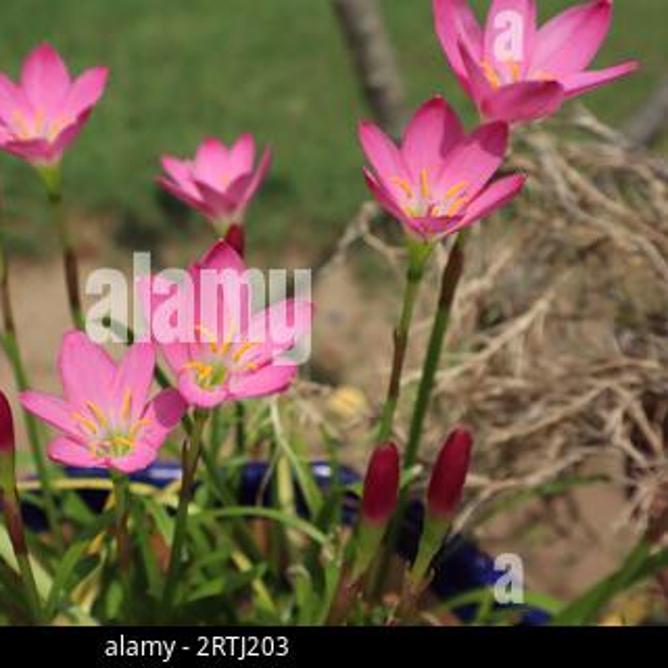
whether the blue ceramic planter is farther from the viewer than the green stem at 182,506
Return JSON.
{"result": true}
Estimate how far from the lens the pink flower bud at 449,474 is. In m, please. Return JSON.
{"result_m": 0.429}
Could you estimate how far point 514,439 is from the camera (m)? Return JSON.
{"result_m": 0.631}
Give me the depth of point 410,180. In m, please. Return JSON.
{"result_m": 0.484}
In this image, which is closer: point 138,543 or point 531,145? Return JSON.
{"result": "point 138,543"}
If you measured straight from the green stem at 182,506 to the blue ceramic planter at 253,487 with a ruler, what would you get (m)? Return JSON.
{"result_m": 0.148}
